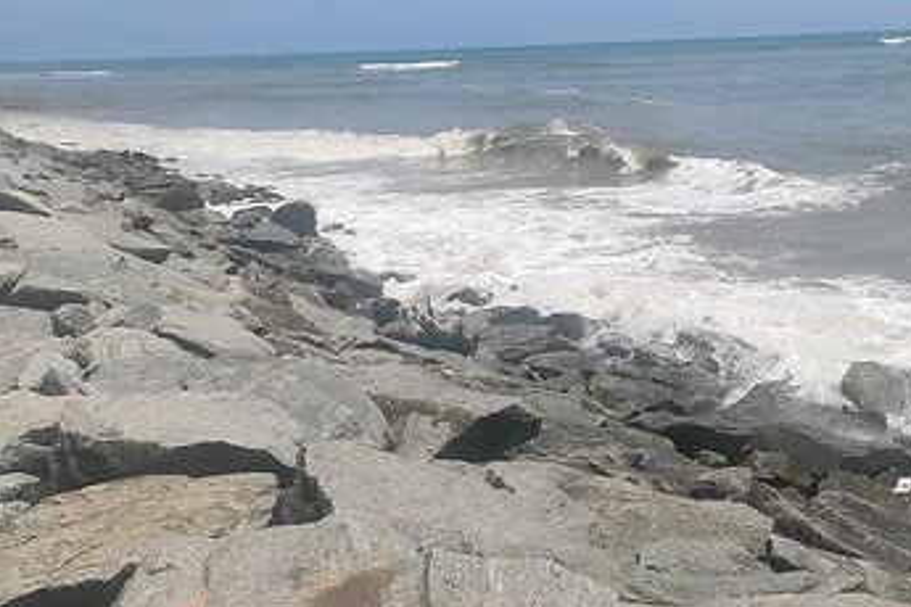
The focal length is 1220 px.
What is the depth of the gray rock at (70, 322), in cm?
735.9
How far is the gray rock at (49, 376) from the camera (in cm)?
605.9
